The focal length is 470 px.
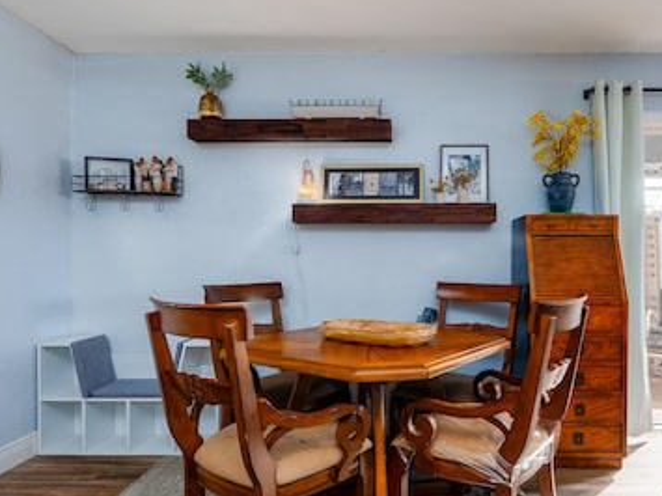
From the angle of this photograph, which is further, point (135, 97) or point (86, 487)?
point (135, 97)

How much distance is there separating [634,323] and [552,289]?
726 millimetres

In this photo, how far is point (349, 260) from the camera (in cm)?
308

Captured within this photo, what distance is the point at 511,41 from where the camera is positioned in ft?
9.13

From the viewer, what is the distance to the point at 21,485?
2.70 metres

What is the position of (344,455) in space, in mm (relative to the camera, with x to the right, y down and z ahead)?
(61, 718, 1607)

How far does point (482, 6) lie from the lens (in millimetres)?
2440

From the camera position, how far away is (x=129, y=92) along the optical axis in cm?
337

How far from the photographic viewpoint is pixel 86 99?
3.42 meters

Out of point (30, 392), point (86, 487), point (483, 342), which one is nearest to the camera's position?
point (483, 342)

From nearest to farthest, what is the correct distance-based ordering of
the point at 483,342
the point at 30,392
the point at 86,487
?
1. the point at 483,342
2. the point at 86,487
3. the point at 30,392

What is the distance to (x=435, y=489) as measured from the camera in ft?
7.03

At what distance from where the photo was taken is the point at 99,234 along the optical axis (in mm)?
3386

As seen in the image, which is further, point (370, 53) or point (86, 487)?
point (370, 53)

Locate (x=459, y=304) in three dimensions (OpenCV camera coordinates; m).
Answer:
(0.84, 0.37, 2.88)

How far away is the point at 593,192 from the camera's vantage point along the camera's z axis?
278 cm

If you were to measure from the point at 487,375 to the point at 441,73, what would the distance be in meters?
2.02

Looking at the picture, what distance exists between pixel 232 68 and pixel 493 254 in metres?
2.07

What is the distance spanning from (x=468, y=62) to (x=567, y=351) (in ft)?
6.79

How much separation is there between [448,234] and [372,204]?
0.54 metres

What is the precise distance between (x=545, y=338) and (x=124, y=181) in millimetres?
2720

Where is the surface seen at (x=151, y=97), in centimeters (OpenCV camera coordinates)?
(-109, -96, 334)

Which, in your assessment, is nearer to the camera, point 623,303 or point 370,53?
point 623,303
